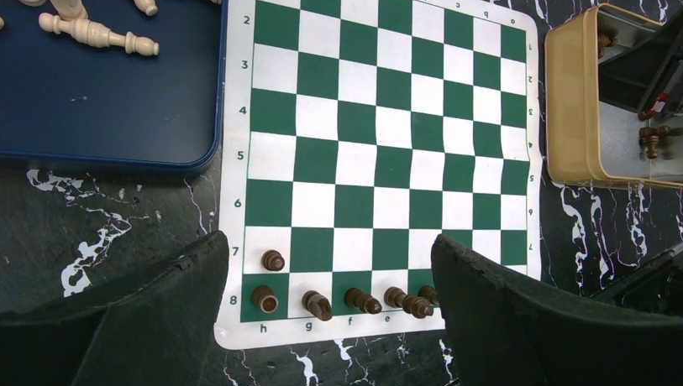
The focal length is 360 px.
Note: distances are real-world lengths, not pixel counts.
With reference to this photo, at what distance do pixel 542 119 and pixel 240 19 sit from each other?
33.3 cm

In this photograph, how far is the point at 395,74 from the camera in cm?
33.9

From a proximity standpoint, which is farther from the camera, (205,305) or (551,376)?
(205,305)

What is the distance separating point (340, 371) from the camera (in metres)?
0.30

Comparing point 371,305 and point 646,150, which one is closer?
point 371,305

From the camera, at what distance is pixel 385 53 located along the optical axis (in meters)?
0.34

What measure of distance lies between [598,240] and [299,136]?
382mm

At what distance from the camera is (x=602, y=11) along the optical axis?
386 millimetres

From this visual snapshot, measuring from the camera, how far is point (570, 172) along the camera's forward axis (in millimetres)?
389

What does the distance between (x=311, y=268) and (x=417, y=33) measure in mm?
242

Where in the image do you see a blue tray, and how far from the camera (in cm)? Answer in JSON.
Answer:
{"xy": [94, 110], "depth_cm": 24.5}

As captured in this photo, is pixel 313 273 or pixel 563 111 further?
pixel 563 111

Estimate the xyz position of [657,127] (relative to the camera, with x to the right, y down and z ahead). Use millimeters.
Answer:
(400, -83, 464)

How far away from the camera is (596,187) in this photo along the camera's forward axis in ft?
1.44

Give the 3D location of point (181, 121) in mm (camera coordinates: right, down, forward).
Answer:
(-118, -53, 265)

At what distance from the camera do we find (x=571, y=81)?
38.7cm

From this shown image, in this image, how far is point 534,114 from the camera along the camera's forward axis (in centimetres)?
40.4

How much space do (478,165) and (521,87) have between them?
0.361 feet
